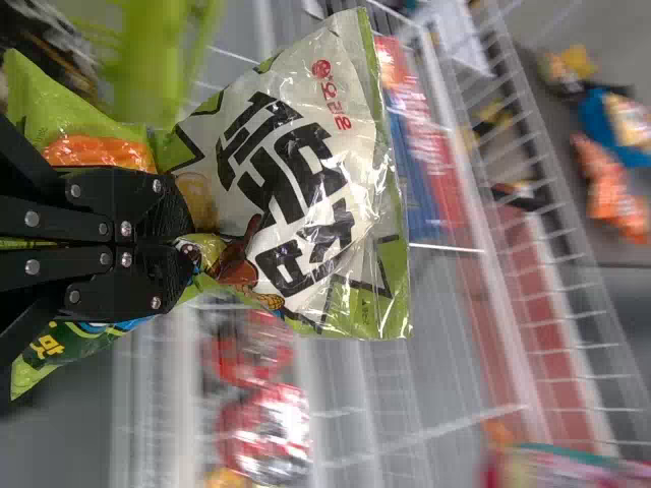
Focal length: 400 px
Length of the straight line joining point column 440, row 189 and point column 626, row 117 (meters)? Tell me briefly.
Best guess: 1.22 m.

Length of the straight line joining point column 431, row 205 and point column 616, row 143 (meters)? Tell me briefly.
Best guess: 1.19 m.

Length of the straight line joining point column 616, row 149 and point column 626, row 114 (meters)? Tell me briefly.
Best guess: 0.12 m.

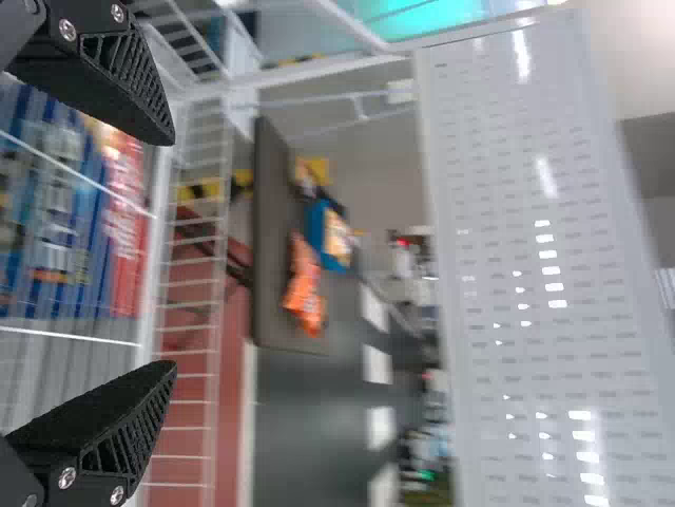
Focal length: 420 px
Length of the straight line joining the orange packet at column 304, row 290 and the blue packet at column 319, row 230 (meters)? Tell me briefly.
Best guess: 0.31 m.

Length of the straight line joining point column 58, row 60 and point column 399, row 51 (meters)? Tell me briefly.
Best guess: 0.47 m.

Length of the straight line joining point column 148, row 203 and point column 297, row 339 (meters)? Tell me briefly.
Best guess: 0.96 m.

